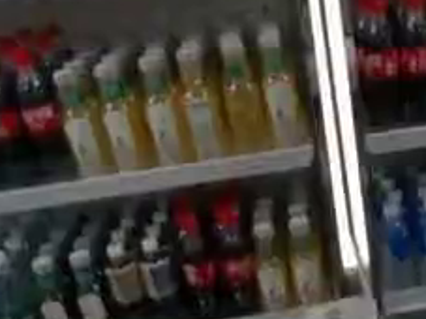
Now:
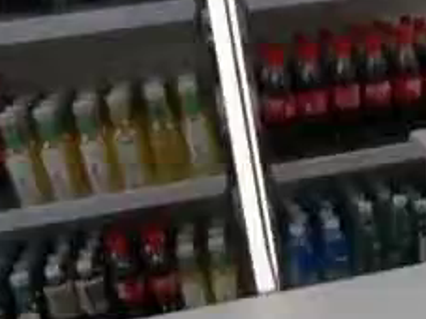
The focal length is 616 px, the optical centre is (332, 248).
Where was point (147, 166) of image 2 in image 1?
[221, 133]
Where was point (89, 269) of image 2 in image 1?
[154, 249]
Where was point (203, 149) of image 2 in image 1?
[286, 114]
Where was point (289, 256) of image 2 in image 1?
[381, 240]
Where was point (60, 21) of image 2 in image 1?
out of view
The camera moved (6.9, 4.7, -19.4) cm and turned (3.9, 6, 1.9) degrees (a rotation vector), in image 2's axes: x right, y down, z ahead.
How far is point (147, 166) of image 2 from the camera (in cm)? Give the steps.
Same point in image 1: (221, 133)
Lens distortion: small
With the camera's turn undone = (221, 133) rotated by (-3.9, -6, -1.9) degrees = (151, 178)
Disparity in y = 178 - 166 = 12 px
Pixels from centre = 178 - 248 = -70 px
Depth = (focal length * move down - pixels from centre * move ahead) / disparity = (616 * 4.7 - (-70) * (-19.4)) / 12 = (2895.2 - 1358) / 12 = 1537.2 / 12 = 128.1 cm
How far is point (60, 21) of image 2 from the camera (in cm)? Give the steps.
Same point in image 1: out of view, so can't triangulate
Depth ~ 114.6 cm
